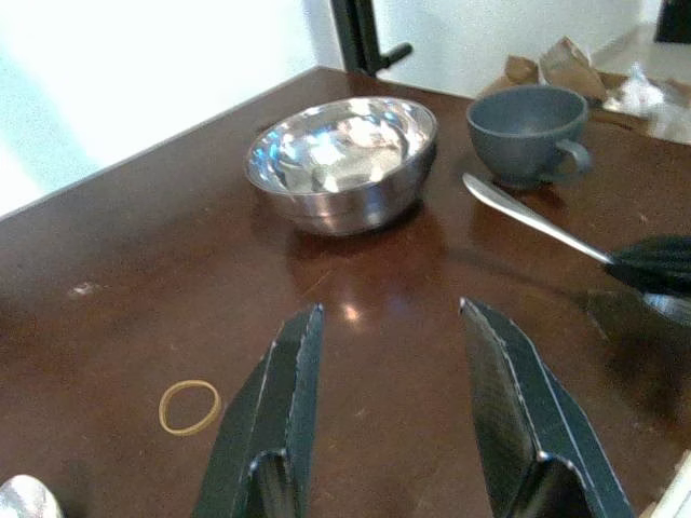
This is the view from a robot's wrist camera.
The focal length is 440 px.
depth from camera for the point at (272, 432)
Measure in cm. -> ~6.7 centimetres
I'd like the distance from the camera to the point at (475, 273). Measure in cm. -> ~32.1 centimetres
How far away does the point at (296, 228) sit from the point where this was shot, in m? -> ~0.404 metres
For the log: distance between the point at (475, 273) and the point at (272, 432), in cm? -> ~27.4 centimetres
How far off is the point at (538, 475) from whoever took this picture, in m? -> ~0.066 metres
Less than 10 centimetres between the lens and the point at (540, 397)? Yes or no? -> Yes
